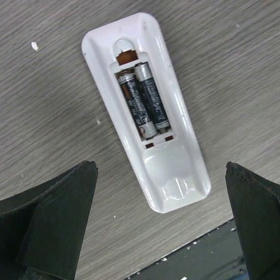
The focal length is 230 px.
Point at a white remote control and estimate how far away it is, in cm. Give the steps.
Position in the image: (174, 175)
Opposite edges: (114, 21), (182, 206)
Apparent span = √((182 - 114)² + (206 - 21)²) = 197 px
Real span ≈ 13.0 cm
Depth = focal length · real span / apparent span = 230 · 13.0 / 197 = 15.2 cm
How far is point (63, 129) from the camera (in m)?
0.16
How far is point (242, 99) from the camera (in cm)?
16.7
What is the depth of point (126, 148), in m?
0.15
